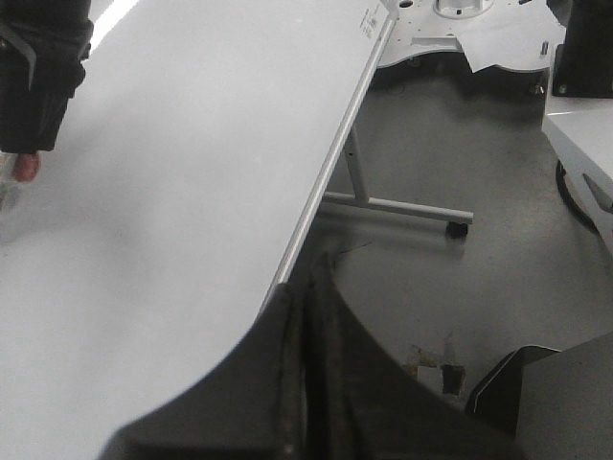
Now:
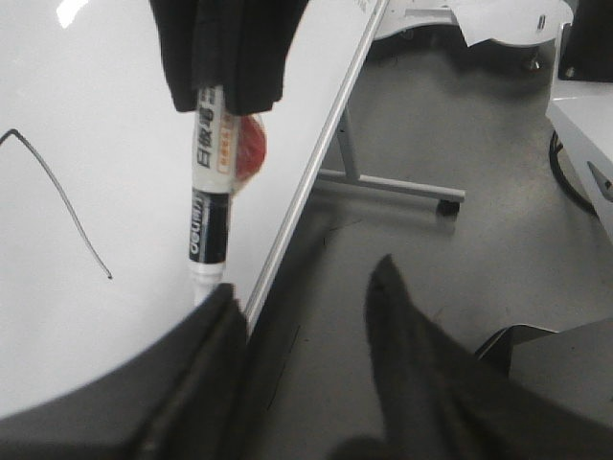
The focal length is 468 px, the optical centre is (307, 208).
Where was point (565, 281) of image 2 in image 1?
[575, 302]
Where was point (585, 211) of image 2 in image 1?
[593, 232]
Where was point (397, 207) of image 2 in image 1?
[405, 229]
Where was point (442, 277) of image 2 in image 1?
[451, 299]
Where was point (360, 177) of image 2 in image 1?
[369, 200]
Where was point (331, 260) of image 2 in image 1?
[342, 282]
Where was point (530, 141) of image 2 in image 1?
[536, 164]
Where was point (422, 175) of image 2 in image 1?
[431, 198]
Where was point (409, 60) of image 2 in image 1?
[416, 87]
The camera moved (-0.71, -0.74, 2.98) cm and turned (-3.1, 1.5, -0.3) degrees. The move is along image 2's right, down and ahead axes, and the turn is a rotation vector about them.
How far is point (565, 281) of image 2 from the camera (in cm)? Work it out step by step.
Match in image 1: (575, 302)
Lens distortion: small
With the camera's turn undone = (575, 302) rotated by (3.1, -1.5, 0.3) degrees = (556, 276)
Disparity in x = 556 - 565 = -9 px, too small to triangulate
Depth by eye ≈ 116.7 cm
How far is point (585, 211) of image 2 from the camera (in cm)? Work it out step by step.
Match in image 1: (593, 232)
Lens distortion: small
With the camera's turn undone = (593, 232) rotated by (3.1, -1.5, 0.3) degrees = (576, 208)
Disparity in x = 576 - 585 = -9 px, too small to triangulate
Depth by eye ≈ 125.8 cm
